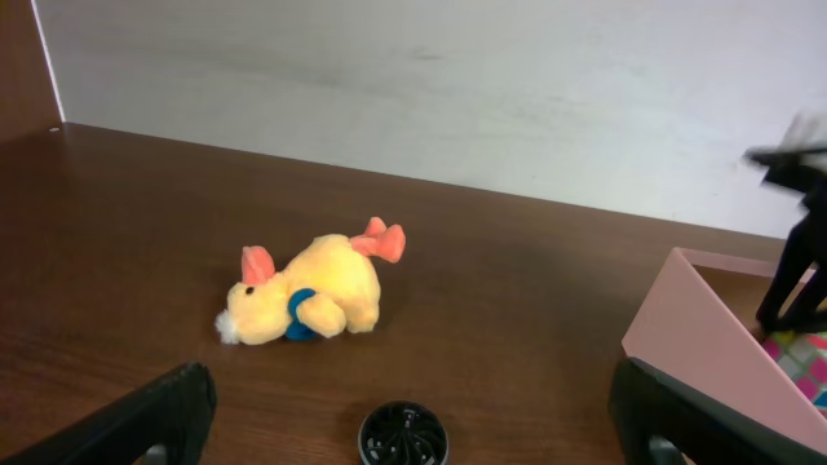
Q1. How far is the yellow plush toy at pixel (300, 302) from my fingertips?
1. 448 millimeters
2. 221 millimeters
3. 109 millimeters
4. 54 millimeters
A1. 2

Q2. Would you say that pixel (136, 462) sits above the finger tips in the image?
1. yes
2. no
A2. 2

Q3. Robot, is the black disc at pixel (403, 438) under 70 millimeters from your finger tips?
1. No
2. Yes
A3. 1

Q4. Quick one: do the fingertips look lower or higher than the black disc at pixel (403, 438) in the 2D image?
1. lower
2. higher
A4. 2

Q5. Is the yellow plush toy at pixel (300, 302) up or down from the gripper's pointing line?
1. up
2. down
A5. 2

